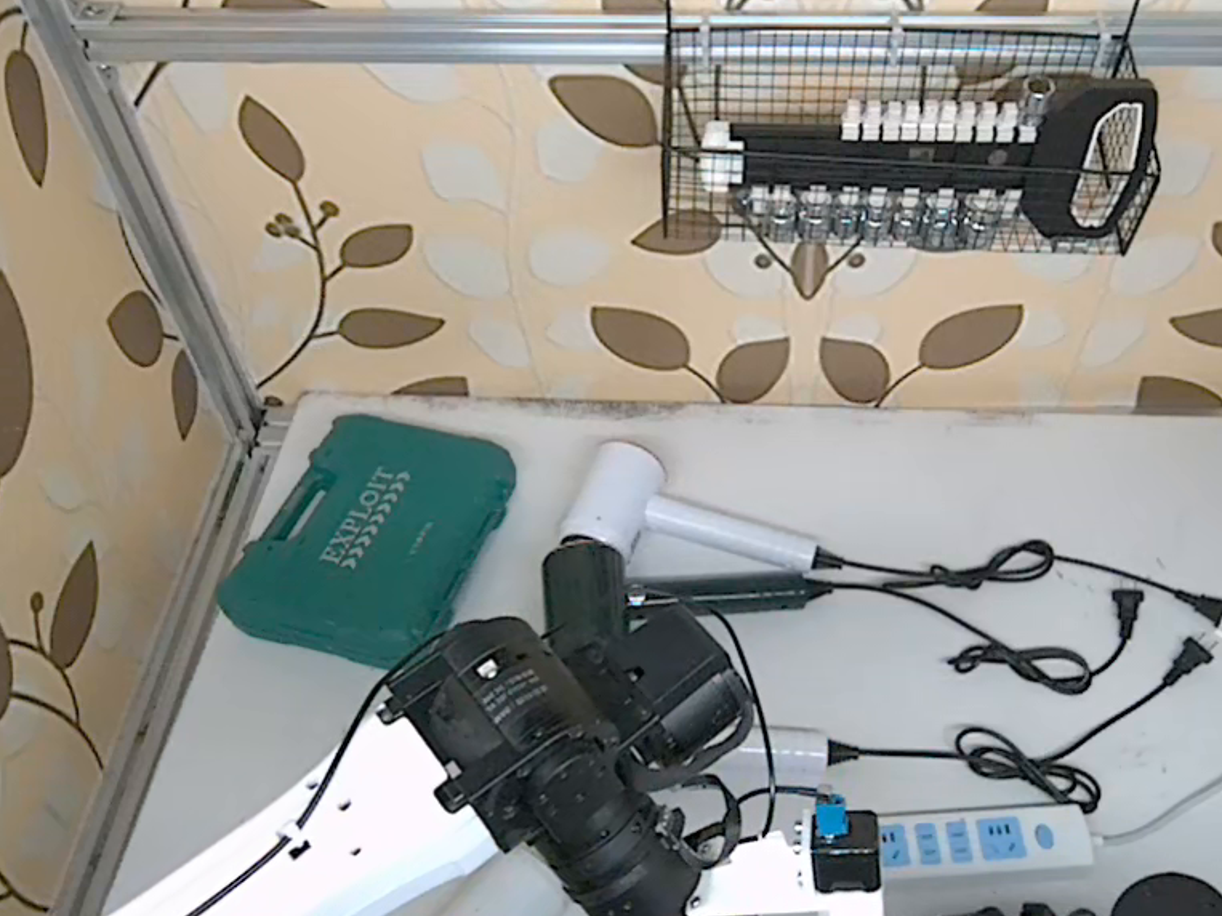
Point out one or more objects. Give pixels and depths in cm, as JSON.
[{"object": "black white socket set", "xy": [1067, 154], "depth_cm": 84.8}, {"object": "black green dryer cord", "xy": [1045, 666], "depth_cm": 103.2}]
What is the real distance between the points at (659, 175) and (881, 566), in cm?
42.5
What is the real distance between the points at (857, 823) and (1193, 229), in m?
0.773
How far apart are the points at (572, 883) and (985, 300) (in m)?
0.798
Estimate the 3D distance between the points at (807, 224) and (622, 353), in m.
0.364
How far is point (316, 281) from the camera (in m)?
1.151
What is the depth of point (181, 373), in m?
1.162
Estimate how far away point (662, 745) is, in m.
0.536
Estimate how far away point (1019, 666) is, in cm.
102.9
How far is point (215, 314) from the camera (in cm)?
117.0
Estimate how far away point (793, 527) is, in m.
1.118
